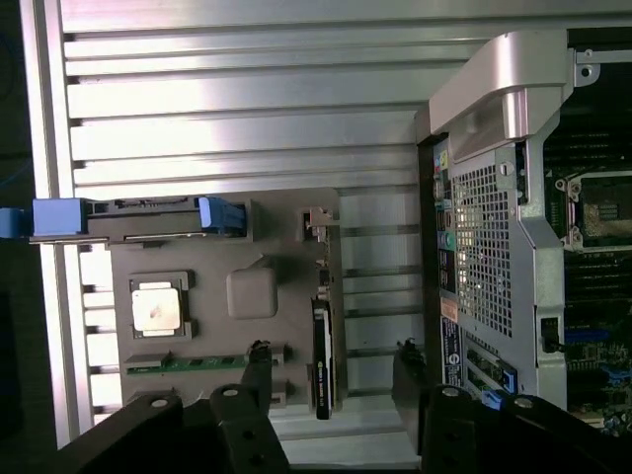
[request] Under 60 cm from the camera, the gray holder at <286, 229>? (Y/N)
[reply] Y
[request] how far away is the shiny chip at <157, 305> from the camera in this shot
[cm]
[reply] 35.4
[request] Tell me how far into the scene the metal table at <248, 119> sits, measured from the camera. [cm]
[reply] 37.2
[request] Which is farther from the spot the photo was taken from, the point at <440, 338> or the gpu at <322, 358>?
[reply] point at <440, 338>
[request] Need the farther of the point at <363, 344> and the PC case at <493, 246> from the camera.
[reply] point at <363, 344>
